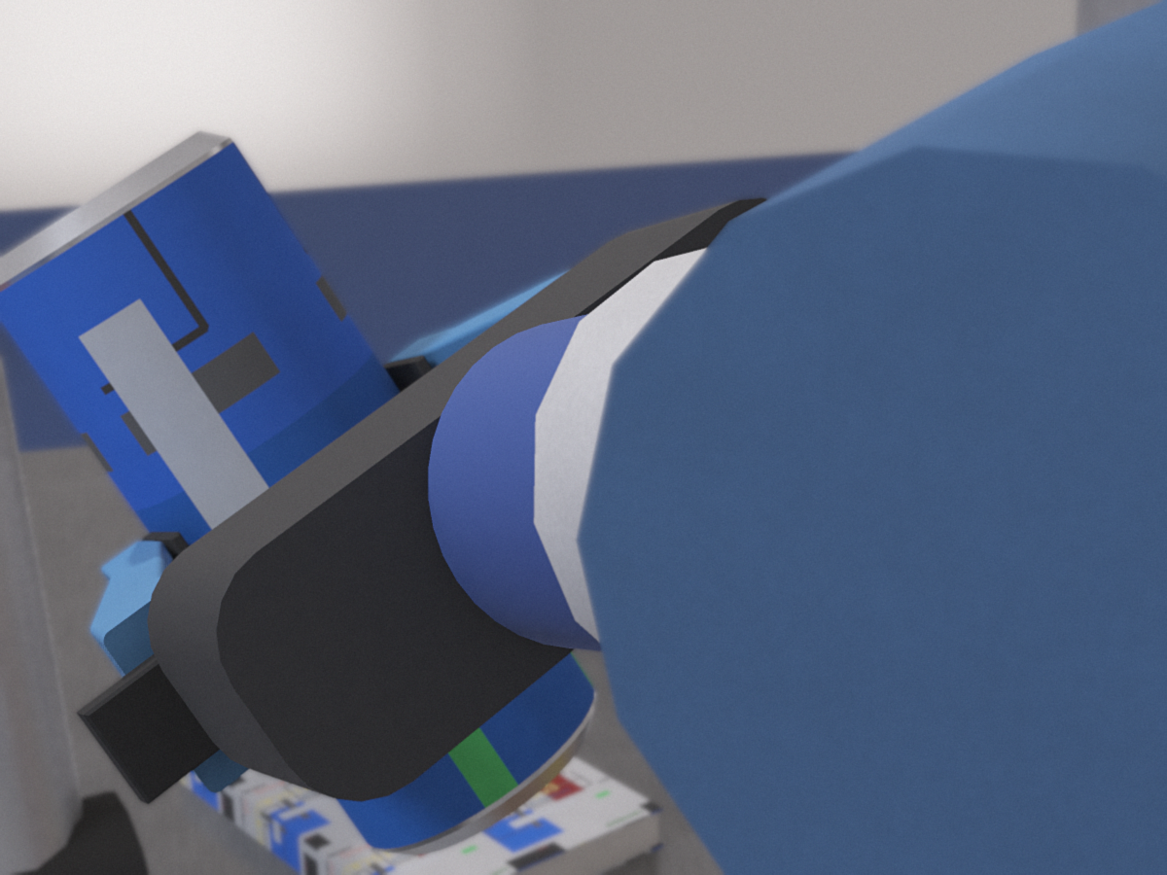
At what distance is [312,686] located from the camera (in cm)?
27.7

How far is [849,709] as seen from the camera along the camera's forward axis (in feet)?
0.541

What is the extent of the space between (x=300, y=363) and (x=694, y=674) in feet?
0.716

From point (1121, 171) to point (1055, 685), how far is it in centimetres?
3.8

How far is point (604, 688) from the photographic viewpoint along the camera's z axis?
1.149 metres

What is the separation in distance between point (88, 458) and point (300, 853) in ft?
1.998

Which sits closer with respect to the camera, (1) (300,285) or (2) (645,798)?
(1) (300,285)

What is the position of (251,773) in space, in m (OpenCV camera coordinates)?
(-0.159, 0.161, 1.029)

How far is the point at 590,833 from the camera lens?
96.7cm

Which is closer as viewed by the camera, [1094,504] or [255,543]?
[1094,504]

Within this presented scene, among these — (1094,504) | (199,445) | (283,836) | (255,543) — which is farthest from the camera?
(283,836)

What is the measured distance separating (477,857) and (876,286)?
82.3cm

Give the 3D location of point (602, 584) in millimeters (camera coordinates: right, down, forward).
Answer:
(2, 12, 172)

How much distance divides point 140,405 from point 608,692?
78.9cm

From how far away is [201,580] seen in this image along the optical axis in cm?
28.5

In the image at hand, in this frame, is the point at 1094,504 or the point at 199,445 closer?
the point at 1094,504

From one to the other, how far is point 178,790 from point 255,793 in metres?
0.064

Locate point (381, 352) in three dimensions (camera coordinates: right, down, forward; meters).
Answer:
(-0.365, -0.154, 3.887)

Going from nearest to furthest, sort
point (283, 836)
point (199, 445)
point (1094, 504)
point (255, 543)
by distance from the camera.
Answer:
point (1094, 504)
point (255, 543)
point (199, 445)
point (283, 836)

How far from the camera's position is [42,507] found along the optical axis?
142.8 centimetres

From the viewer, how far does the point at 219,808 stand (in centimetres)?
103.4

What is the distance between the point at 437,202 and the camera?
16.352 ft

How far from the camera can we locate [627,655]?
0.173 meters
